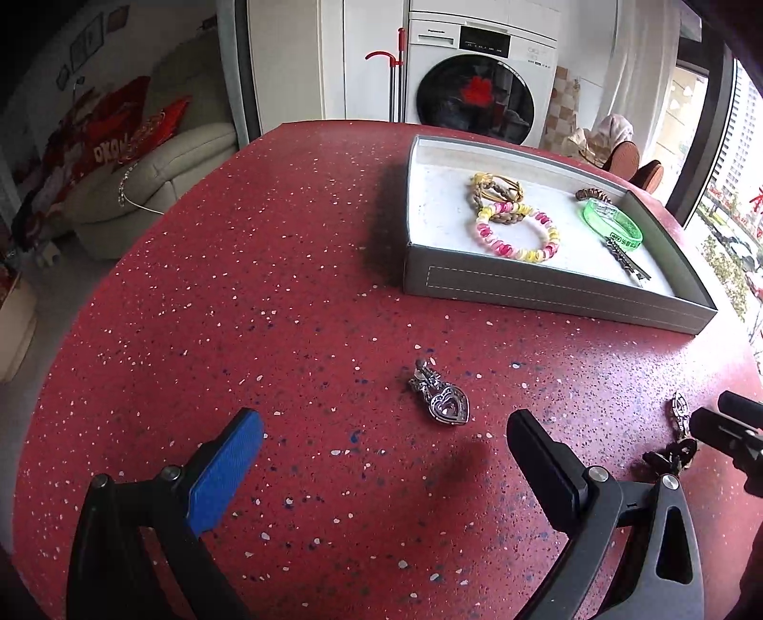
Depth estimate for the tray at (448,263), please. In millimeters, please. 146
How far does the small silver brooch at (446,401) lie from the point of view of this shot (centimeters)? 12.8
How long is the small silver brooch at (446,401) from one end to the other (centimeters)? 3.2
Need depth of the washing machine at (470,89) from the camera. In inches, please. 33.4
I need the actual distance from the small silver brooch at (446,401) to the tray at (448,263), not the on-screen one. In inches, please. 2.7
